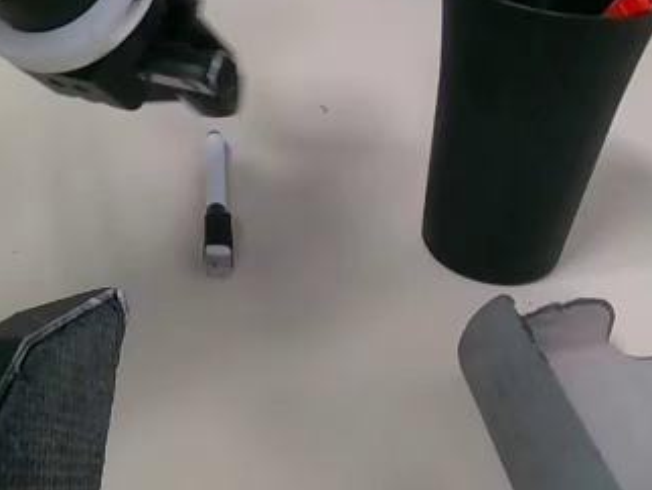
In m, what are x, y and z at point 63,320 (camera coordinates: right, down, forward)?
(-0.027, 0.008, 0.081)

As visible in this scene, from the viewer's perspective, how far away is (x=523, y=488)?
0.747ft

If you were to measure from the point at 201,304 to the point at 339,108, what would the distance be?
0.18m

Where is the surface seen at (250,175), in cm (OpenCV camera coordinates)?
(-3.5, -3.2, 37.1)

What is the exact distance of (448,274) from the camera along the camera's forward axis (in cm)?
32.2

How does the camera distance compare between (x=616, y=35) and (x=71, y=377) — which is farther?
(x=616, y=35)

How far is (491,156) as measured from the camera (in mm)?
278

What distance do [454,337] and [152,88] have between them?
0.455 feet

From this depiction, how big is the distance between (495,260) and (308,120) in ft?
0.50

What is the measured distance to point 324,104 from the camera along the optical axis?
0.44m

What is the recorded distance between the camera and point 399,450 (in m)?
0.24

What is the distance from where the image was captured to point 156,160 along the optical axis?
0.38 meters

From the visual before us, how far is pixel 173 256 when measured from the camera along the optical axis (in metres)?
0.32

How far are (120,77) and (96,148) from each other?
0.417ft

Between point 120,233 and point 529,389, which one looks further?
point 120,233

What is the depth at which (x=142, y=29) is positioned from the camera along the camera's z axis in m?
0.25

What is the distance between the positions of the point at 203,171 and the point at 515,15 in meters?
0.17

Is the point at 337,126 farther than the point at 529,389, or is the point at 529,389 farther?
the point at 337,126

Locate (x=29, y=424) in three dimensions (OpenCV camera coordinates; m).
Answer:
(-0.026, 0.016, 0.071)

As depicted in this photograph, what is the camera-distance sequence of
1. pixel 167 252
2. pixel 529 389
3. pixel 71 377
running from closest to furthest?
pixel 71 377, pixel 529 389, pixel 167 252

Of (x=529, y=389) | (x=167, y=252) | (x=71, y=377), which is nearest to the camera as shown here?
(x=71, y=377)

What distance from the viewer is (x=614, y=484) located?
195 millimetres

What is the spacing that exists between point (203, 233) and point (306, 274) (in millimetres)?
49
